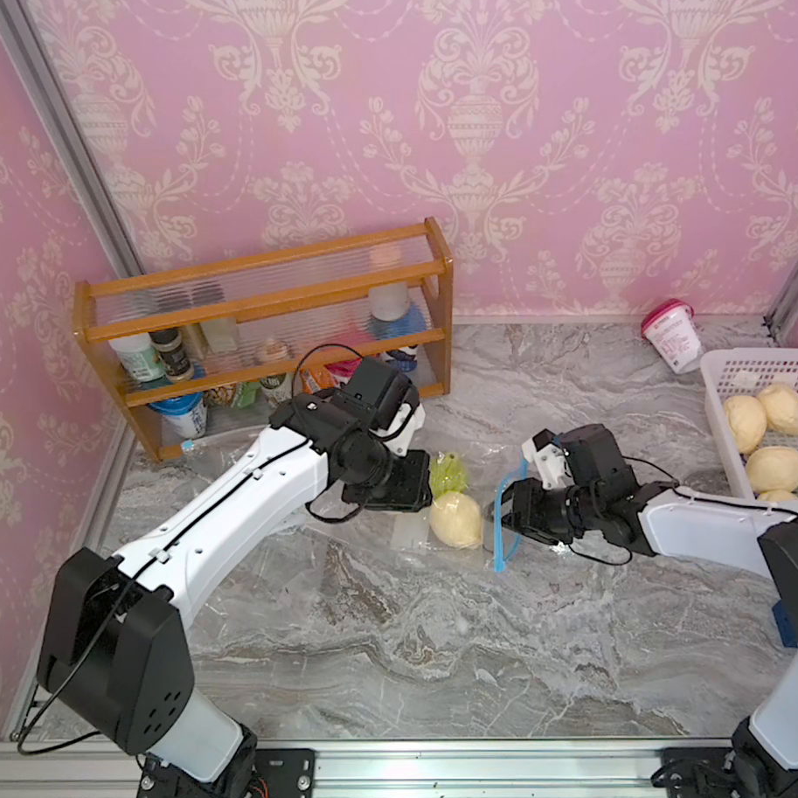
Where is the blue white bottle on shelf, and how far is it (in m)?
(393, 315), 1.018 m
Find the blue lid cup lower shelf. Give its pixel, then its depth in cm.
(186, 414), 97.8 cm
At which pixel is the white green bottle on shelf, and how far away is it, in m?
(137, 355), 0.904 m
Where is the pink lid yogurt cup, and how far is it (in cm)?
(669, 323), 113.4 cm
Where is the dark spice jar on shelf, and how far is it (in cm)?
(168, 340), 88.3 cm
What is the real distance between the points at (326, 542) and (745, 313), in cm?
91.0
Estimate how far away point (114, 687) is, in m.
0.431
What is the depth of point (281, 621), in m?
0.859
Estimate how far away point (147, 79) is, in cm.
90.8
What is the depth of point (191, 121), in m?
0.955
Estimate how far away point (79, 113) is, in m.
0.946
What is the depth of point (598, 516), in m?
0.734
